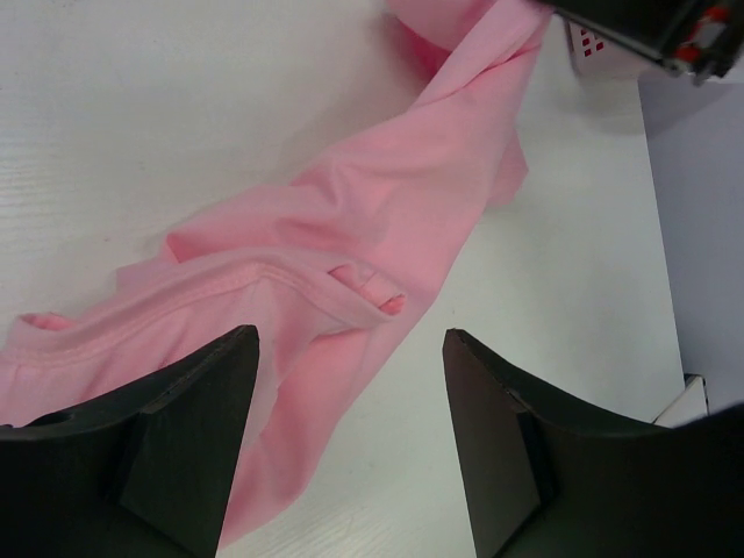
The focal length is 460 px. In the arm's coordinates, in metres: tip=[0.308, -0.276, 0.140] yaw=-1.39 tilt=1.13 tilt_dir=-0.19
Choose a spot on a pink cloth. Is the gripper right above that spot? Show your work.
Pink cloth: at (334, 260)
Going straight down, the gripper lands at: (220, 338)
Error right in the image ≈ 0.032 m
Error up in the image ≈ 0.038 m
Image right, in the arm's axes = (cos(yaw), sin(yaw)) = (cos(-1.39), sin(-1.39)) = (0.180, -0.984)
Image up, in the arm's axes = (-sin(yaw), cos(yaw)) = (0.984, 0.180)
Move = error right × image right + error up × image up = 0.032 × (0.180, -0.984) + 0.038 × (0.984, 0.180) = (0.043, -0.025) m
New position = tip + move = (0.308, -0.276) + (0.043, -0.025) = (0.351, -0.301) m
Length of the move = √(0.043² + (-0.025)²) = 0.050 m
Lined up (within 0.02 m)? 0.050 ≥ 0.02, so no
